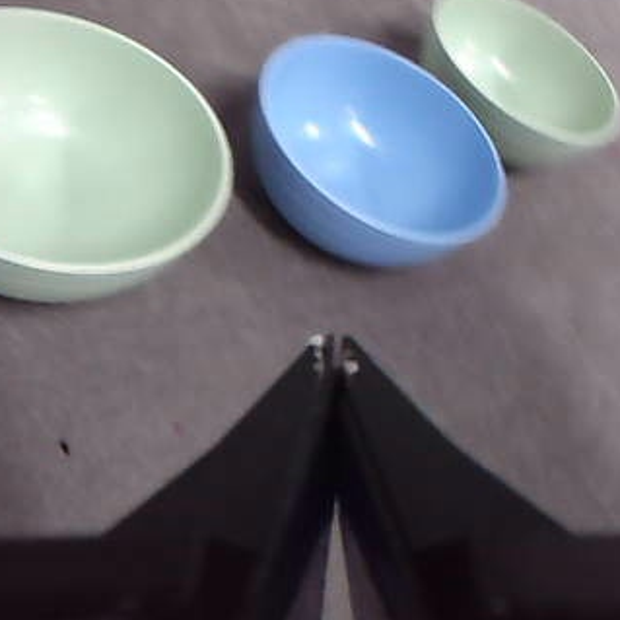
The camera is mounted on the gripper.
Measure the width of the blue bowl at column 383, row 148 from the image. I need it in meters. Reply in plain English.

About 0.134 meters, judging by the image.

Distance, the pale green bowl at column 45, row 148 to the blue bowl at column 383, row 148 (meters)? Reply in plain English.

0.188 meters or so.

